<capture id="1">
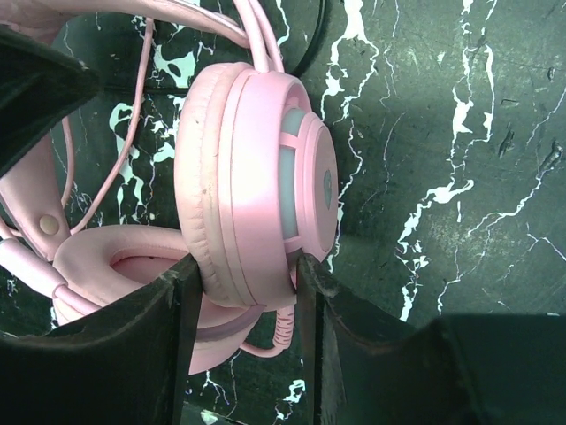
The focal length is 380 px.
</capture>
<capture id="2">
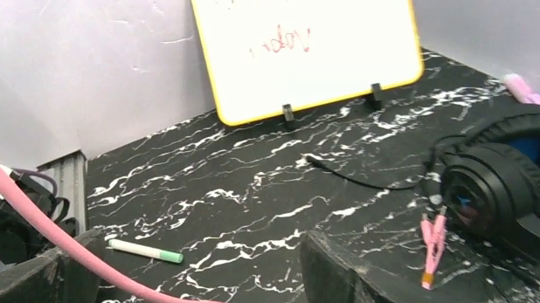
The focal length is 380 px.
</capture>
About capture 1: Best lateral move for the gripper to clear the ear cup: right.
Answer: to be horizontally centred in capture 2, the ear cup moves left.
